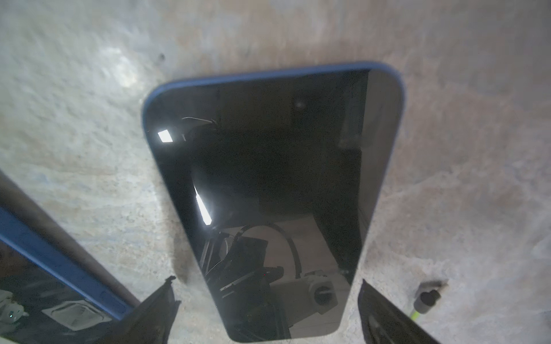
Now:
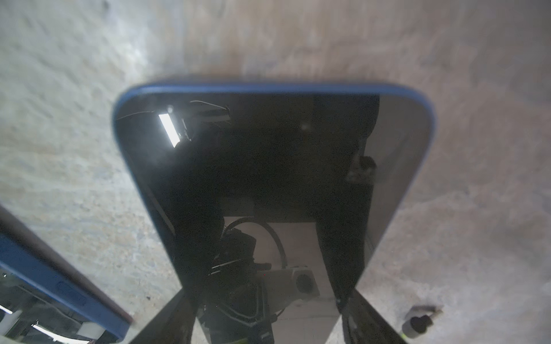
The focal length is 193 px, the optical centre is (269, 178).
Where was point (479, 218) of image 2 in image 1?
[465, 193]
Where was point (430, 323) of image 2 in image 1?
[439, 297]
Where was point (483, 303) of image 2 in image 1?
[483, 272]
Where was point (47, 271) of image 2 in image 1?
[92, 282]
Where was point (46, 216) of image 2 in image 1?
[96, 230]
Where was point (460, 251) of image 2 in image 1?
[454, 224]
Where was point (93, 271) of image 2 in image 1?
[131, 279]
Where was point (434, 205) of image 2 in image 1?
[425, 185]
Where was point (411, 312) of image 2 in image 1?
[420, 289]
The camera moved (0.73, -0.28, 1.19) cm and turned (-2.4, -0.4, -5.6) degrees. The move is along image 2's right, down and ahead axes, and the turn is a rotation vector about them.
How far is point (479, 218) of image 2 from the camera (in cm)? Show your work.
Match in image 1: (465, 193)
Lens distortion: small
Without the rotation = (465, 193) rotated by (2.4, 0.4, 5.6) degrees = (465, 204)
Parallax in x = 465 - 479 = -14 px
Pixels from centre = 465 - 269 = 196 px
Depth = (focal length · move right - pixels from centre · move ahead) / parallax = (193 · 0.73 - 196 · 1.19) / (-14) = (140.89 - 233.24) / (-14) = -92.35 / (-14) = 6.6 cm
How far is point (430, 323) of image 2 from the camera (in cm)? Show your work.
Match in image 1: (439, 297)
Lens distortion: small, but non-square pixels can throw off triangulation
Depth by eye ≈ 9.8 cm
